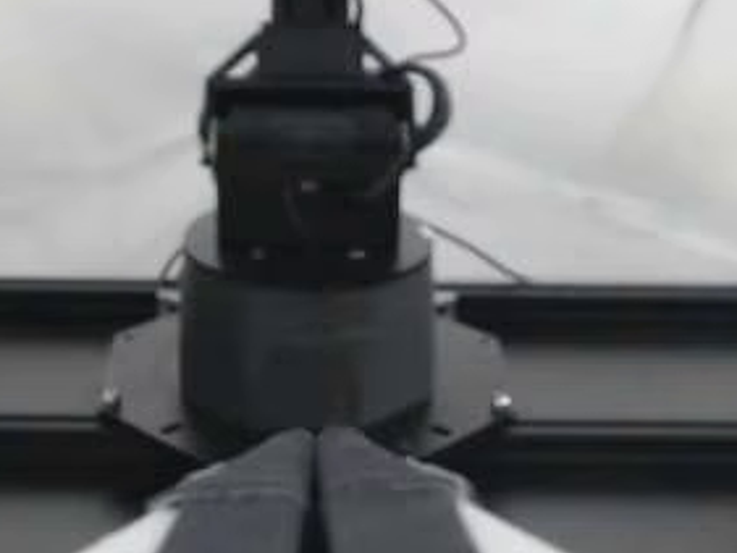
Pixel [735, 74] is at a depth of 89.2 cm.
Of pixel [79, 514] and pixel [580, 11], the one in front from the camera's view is pixel [79, 514].
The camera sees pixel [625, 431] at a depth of 74.5 cm.
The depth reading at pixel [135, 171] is 90.5 cm.
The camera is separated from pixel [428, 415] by 72.6 cm.
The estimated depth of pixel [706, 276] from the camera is 93.4 cm.
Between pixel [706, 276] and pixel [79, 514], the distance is 40.4 cm.
